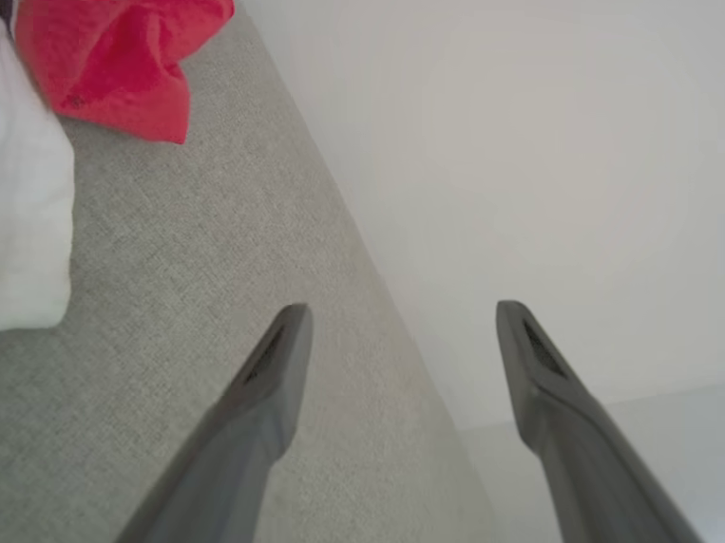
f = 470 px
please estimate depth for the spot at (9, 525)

14 centimeters

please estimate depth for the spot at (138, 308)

19 centimeters

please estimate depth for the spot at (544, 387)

8 centimeters

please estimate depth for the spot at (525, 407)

8 centimeters

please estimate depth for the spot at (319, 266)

32 centimeters

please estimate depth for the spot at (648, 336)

67 centimeters

